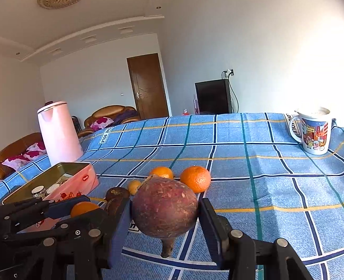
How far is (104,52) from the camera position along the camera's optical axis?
12.328 feet

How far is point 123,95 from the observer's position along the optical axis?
422.0 cm

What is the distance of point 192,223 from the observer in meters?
0.10

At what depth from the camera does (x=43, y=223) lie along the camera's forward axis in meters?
0.17

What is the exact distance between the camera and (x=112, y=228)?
0.07 meters

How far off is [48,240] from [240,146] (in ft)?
1.28

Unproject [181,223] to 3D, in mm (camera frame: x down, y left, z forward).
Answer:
(51, -6, 90)

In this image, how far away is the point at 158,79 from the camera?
14.580 ft

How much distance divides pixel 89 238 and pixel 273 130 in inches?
17.74

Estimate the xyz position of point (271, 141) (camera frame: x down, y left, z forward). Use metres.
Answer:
(-0.003, -0.253, 0.358)

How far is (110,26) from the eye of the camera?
290.3 centimetres

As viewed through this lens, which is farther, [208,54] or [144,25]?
[144,25]

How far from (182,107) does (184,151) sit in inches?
132.41

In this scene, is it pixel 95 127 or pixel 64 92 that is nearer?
pixel 95 127

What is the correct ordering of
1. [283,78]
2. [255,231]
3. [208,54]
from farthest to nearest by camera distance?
[208,54] → [283,78] → [255,231]

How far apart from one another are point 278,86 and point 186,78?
2113 millimetres

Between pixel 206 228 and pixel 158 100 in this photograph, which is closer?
pixel 206 228

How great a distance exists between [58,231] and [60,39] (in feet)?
14.28

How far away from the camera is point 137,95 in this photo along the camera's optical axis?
4.38 meters

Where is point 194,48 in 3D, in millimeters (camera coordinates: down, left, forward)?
(-1480, -362, 2288)

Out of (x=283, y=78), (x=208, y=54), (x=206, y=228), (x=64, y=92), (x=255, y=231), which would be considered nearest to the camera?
(x=206, y=228)

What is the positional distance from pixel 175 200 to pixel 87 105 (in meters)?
4.60

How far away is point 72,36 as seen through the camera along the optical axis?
2.66 meters
